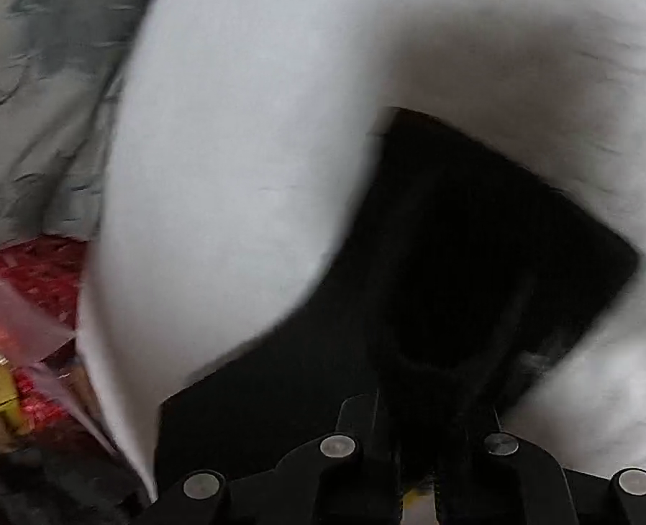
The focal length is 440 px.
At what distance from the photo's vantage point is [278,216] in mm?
217

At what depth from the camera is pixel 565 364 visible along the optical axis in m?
0.128

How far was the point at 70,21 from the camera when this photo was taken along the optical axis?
295 mm

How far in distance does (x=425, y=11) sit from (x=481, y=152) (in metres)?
0.056

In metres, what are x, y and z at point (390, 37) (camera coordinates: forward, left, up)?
(0.149, -0.023, 0.084)

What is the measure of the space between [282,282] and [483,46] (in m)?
0.147

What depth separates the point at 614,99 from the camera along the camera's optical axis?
0.317 feet

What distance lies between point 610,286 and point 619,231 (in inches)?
0.68

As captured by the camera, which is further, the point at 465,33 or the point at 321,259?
the point at 321,259

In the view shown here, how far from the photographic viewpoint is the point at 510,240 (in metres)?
0.128

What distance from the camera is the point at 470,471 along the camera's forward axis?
7.3 centimetres

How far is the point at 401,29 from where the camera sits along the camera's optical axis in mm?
145

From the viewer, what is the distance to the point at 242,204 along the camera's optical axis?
23.9cm

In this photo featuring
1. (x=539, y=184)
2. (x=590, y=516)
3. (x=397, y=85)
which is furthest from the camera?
(x=397, y=85)

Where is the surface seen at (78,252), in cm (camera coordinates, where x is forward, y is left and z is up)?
(69.0, 43.1, 1.3)

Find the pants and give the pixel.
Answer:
[472, 254]

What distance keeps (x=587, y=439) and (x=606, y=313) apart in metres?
0.049

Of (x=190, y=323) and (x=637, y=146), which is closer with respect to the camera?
(x=637, y=146)
